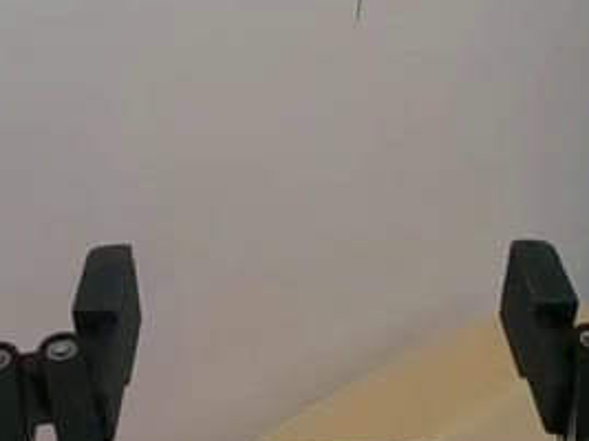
Q1. Compute the depth of the spot at (x=446, y=40) in camera coordinates. Report lengths in mm. Leave out the unit.
A1. 670

Q2. Please determine whether the spot at (x=29, y=320) is closer to the camera than the spot at (x=523, y=87). (Y/N)
A2. Y

Q3. So how far is the spot at (x=523, y=87) from the spot at (x=175, y=38), in mm? Leave out the unit.
A3. 383

Q4. Please give distance of the spot at (x=3, y=223) from the spot at (x=212, y=237). Report lengths in mm. Leave out the unit.
A4. 139

Q5. How far is the spot at (x=118, y=80) to the spot at (x=29, y=320), in mm? Leave out the unit.
A5. 137

Q6. Depth order question: does the spot at (x=3, y=223) come after the spot at (x=212, y=237) going away from the camera? (Y/N)
A6. N

